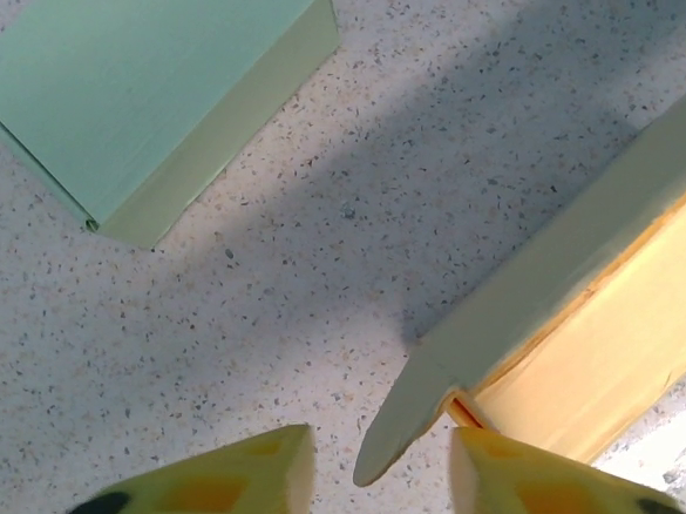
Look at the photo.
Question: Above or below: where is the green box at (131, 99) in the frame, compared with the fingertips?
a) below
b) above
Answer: b

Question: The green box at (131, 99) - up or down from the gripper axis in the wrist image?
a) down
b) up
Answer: b

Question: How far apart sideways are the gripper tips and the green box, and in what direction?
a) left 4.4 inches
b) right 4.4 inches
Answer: a

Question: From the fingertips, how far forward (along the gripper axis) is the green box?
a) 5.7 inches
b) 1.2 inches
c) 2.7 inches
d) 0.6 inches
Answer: a

